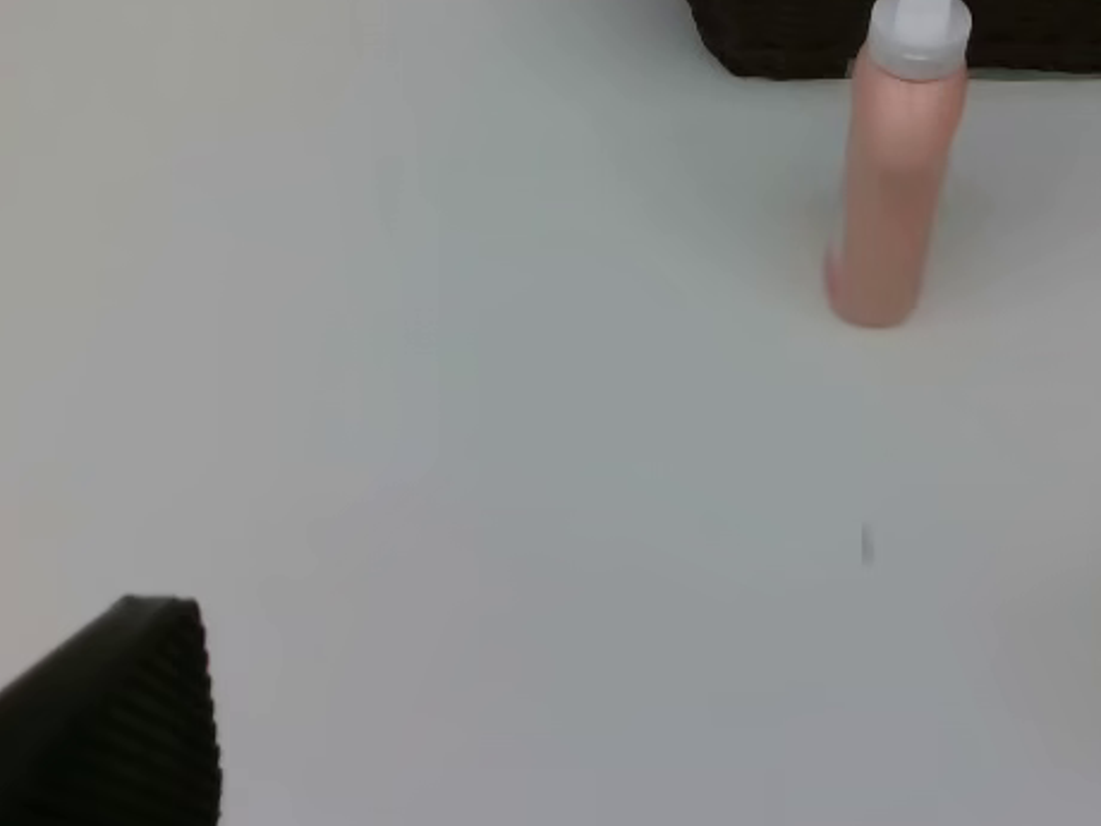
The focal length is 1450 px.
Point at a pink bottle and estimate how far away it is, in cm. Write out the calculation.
Pixel: (910, 65)
Edges: (847, 137), (949, 150)
Apparent size = √((949 − 847)² + (150 − 137)²) = 103 px
Physical size ≈ 2.9 cm
Distance = focal length × physical size ÷ apparent size = 1450 × 2.9 ÷ 103 = 40.8 cm
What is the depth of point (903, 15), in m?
0.390
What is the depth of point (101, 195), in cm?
50.5
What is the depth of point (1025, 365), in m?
0.457
